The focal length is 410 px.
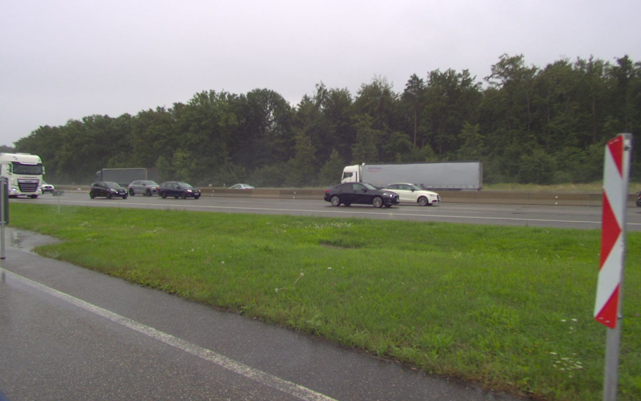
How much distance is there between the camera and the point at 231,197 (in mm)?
42388

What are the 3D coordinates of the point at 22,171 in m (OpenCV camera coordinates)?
(-27.60, -2.61, 37.59)

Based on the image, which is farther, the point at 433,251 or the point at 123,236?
the point at 123,236

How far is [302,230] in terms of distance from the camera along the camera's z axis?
43.2 feet

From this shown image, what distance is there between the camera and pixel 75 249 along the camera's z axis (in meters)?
9.60

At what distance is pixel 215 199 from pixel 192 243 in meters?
33.8

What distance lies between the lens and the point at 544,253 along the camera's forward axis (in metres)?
9.33

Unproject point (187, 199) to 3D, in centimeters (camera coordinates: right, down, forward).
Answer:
(-1183, -14, 3656)

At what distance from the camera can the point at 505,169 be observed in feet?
242

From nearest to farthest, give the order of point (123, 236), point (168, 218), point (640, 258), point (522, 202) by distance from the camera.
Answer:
point (640, 258) < point (123, 236) < point (168, 218) < point (522, 202)

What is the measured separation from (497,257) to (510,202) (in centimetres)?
2284

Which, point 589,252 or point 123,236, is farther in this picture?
point 123,236

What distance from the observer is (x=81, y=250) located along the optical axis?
9444 mm

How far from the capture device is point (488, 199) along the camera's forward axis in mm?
30335

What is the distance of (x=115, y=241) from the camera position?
1060cm

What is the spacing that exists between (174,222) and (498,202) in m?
23.0

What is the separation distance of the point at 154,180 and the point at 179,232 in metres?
62.0

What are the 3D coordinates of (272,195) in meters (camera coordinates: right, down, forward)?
(-4.58, -0.48, 39.82)

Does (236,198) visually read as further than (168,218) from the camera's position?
Yes

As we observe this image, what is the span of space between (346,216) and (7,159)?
34770 millimetres

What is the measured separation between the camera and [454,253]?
988 centimetres

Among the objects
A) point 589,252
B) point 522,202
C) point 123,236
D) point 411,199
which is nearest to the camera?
point 589,252

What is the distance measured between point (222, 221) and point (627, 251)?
485 inches
